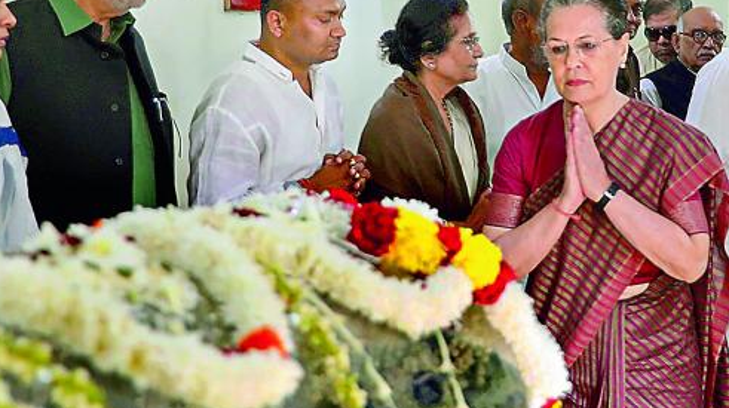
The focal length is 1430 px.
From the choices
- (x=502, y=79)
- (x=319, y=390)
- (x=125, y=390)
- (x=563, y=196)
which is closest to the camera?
(x=125, y=390)

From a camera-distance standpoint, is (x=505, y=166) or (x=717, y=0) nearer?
(x=505, y=166)

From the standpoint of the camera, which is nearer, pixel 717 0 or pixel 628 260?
pixel 628 260

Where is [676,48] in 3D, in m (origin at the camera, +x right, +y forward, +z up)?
(1.55, 7.02, 0.77)

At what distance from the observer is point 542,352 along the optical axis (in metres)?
2.36

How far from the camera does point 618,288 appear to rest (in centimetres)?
330

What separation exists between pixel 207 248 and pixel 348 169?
208 cm

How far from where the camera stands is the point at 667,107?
634 cm

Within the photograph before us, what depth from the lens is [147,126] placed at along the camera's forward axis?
407 centimetres

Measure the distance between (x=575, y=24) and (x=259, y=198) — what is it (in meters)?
1.17

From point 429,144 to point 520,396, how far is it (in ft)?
6.96

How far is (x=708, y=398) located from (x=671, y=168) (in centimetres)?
63

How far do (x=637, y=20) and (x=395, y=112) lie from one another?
1251 millimetres

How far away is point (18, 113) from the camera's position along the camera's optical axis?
3.83m

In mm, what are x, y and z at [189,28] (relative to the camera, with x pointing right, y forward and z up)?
(-671, 5500, 672)

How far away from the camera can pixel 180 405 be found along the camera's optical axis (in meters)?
1.67

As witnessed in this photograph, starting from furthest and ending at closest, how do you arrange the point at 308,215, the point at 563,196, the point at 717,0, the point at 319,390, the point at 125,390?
the point at 717,0
the point at 563,196
the point at 308,215
the point at 319,390
the point at 125,390

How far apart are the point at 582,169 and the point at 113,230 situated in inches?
60.2

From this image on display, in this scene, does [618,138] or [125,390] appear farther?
[618,138]

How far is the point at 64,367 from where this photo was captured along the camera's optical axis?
5.23 ft

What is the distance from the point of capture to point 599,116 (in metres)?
3.37

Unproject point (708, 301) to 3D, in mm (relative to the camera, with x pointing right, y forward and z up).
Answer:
(839, 3446, -239)

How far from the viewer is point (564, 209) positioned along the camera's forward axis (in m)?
3.23
